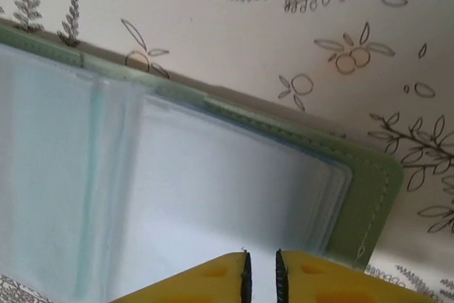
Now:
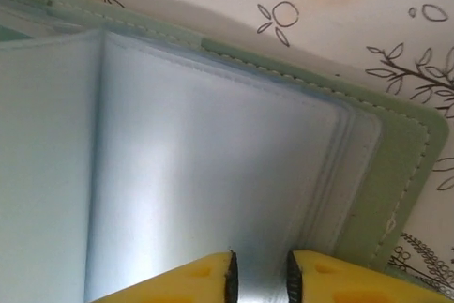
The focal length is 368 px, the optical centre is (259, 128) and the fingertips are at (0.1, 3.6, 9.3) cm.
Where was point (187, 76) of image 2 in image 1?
[205, 129]
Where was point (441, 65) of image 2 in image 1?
[430, 131]
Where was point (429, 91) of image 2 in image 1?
[420, 152]
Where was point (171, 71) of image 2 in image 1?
[192, 124]
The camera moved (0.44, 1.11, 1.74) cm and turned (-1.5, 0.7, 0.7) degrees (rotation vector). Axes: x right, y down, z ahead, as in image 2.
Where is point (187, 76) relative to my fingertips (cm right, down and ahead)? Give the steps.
Same point in image 1: (205, 129)
Lens distortion: small
Corrected for the turn = (205, 129) rotated by (1.5, -0.7, -0.7) degrees = (200, 120)
Parallax in y = 120 - 76 = 44 px
Pixels from centre = 120 - 128 = -8 px
Depth = (focal length * move down - pixels from centre * move ahead) / parallax = (368 * 1.11 - (-8) * 1.74) / 44 = (408.48 - (-13.92)) / 44 = 422.4 / 44 = 9.6 cm
Right of the camera = (x - centre x) * depth / focal length = (187 - 259) * 9.6 / 368 = -1.9 cm
Down from the camera = (y - centre y) * depth / focal length = (76 - 128) * 9.6 / 368 = -1.4 cm
From the fingertips = (right, down, depth) - fingertips = (-1.9, -1.4, 9.6) - (0.1, 3.6, 9.3) = (-2.0, -5.0, 0.3) cm
Between the fingers? no
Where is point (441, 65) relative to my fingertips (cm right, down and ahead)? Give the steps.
Same point in image 1: (430, 131)
Lens distortion: small
Corrected for the turn = (430, 131) rotated by (1.5, -0.7, -0.7) degrees = (425, 119)
Parallax in y = 119 - 65 = 54 px
Pixels from centre = 119 - 128 = -9 px
Depth = (focal length * move down - pixels from centre * move ahead) / parallax = (368 * 1.11 - (-9) * 1.74) / 54 = (408.48 - (-15.66)) / 54 = 424.14 / 54 = 7.9 cm
Right of the camera = (x - centre x) * depth / focal length = (441 - 259) * 7.9 / 368 = 3.9 cm
Down from the camera = (y - centre y) * depth / focal length = (65 - 128) * 7.9 / 368 = -1.4 cm
From the fingertips = (right, down, depth) - fingertips = (3.9, -1.4, 7.9) - (0.1, 3.6, 9.3) = (3.8, -5.0, -1.4) cm
Between the fingers? no
